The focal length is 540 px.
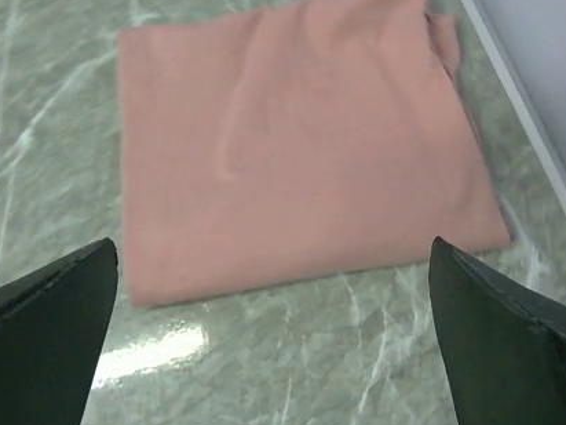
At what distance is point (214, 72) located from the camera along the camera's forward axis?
0.41 m

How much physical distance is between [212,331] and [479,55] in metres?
0.28

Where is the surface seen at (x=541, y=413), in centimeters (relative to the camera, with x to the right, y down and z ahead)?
(3.9, 3.0, 8.3)

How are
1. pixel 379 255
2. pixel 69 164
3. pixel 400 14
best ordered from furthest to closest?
pixel 69 164, pixel 400 14, pixel 379 255

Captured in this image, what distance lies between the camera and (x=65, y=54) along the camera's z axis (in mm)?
457

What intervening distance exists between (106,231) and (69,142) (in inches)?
3.30

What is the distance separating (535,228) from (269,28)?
0.791 ft

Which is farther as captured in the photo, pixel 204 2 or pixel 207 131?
pixel 204 2

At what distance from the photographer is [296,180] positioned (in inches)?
14.51

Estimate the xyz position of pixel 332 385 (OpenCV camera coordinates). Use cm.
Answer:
(3.2, 11.2, 35.5)

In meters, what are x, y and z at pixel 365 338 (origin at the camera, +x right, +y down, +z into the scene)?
(0.054, 0.083, 0.360)

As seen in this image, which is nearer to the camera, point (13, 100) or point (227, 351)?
point (227, 351)

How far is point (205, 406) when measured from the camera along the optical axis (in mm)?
364

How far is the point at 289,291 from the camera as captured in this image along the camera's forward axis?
376mm

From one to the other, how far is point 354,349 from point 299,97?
179 mm

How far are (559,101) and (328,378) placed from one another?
24.9cm

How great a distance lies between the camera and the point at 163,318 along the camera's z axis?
38.4 cm

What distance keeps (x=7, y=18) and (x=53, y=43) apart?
0.06 m

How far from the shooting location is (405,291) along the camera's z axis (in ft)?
1.20

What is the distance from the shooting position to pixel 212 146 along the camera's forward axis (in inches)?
15.41

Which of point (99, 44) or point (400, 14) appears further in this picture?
point (99, 44)

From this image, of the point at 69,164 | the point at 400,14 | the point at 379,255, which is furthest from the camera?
the point at 69,164

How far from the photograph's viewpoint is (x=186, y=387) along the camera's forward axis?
0.37 metres
